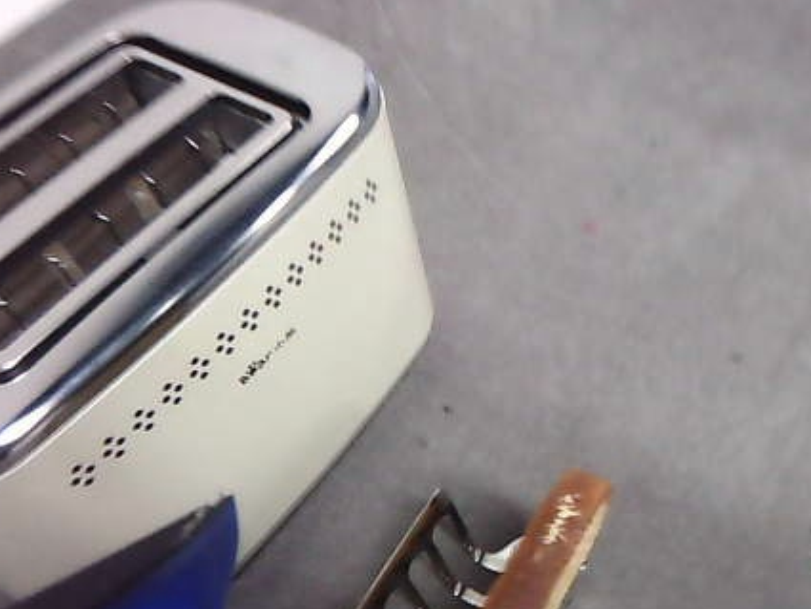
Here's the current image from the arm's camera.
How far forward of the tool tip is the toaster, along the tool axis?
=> Around 17.9 centimeters forward.
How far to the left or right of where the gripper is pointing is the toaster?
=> Something like 12.9 centimeters left.
